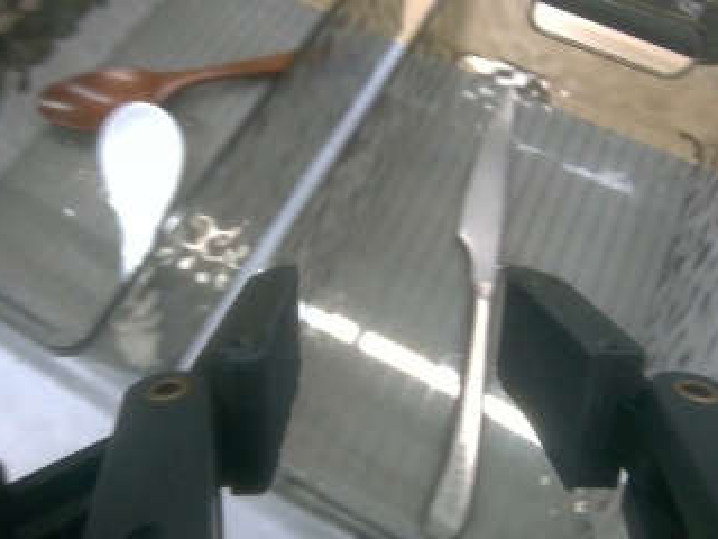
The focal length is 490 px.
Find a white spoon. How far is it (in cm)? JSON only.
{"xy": [140, 133], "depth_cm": 25.3}
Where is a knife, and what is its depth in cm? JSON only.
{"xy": [483, 207], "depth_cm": 25.6}
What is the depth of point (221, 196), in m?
0.195
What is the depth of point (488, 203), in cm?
25.7
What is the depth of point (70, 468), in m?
0.062
